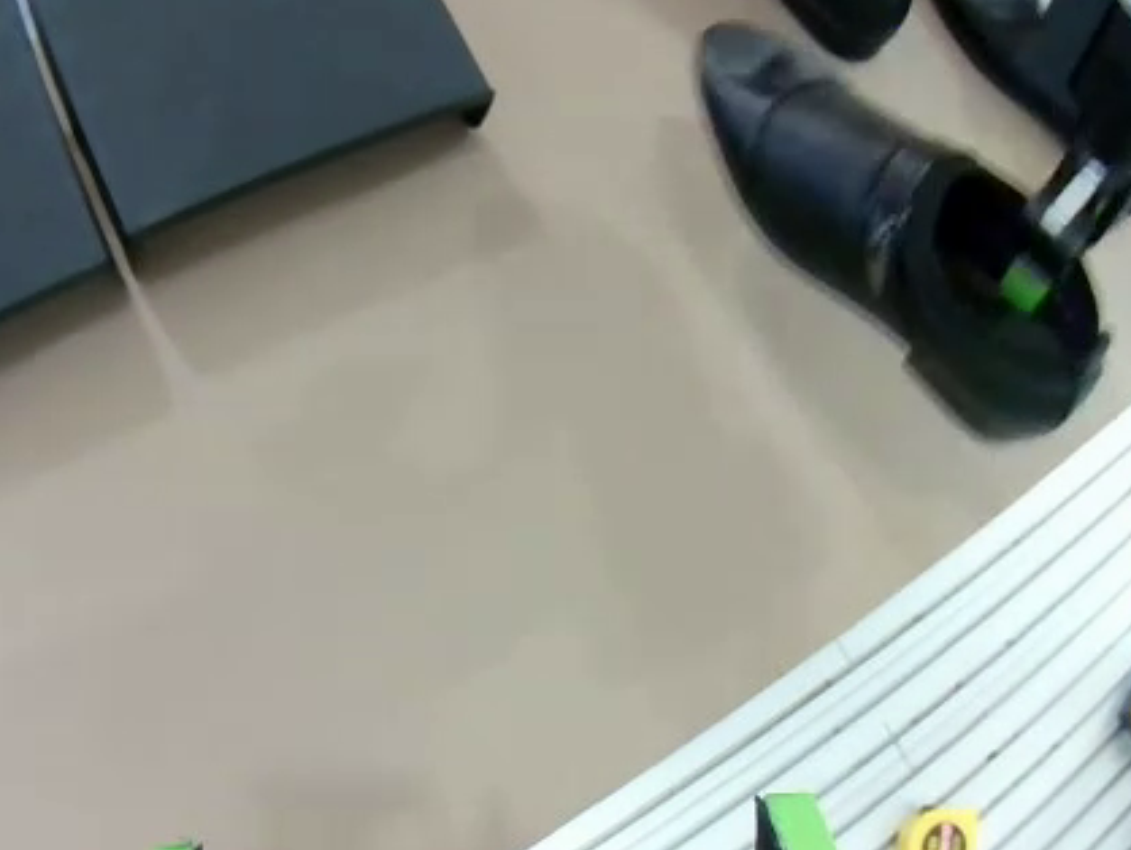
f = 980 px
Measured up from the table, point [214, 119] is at 3 inches.
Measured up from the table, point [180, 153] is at 3 inches.
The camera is 19 inches above the table.
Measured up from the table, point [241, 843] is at 0 inches.
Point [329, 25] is 3 inches above the table.
